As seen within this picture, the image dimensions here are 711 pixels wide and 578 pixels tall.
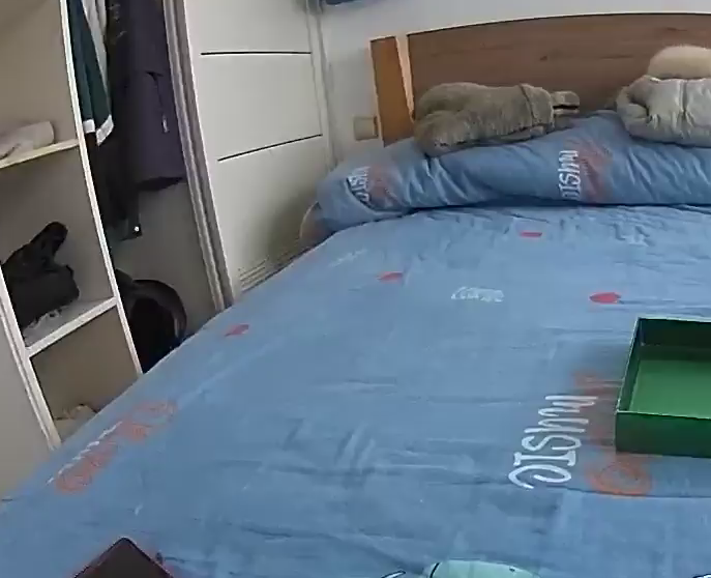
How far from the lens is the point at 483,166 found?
4.943 ft

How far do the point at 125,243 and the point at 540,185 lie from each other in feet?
3.69

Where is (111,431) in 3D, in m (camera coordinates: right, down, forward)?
(-0.309, 0.158, 0.741)

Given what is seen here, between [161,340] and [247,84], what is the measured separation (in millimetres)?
753

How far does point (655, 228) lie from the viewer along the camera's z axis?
1.15 meters

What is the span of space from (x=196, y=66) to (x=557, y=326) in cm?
124.4

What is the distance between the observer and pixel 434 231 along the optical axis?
137.7 cm

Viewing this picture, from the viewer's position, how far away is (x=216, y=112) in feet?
5.43

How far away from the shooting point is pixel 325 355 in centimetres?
79.4

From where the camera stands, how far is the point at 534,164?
1.46 metres

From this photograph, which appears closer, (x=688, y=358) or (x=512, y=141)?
(x=688, y=358)

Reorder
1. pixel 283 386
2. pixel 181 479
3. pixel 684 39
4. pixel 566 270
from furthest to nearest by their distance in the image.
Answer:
1. pixel 684 39
2. pixel 566 270
3. pixel 283 386
4. pixel 181 479

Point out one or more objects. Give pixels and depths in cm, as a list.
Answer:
- wardrobe (47, 148): 125.1 cm
- folded duvet (626, 169): 136.4 cm

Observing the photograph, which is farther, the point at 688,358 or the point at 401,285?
the point at 401,285

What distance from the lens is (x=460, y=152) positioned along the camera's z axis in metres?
1.54

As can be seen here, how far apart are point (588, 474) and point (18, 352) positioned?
100.4cm

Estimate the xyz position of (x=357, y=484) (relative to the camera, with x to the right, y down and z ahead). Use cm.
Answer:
(0.0, 15.5, 49.6)

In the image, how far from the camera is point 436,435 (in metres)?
0.54
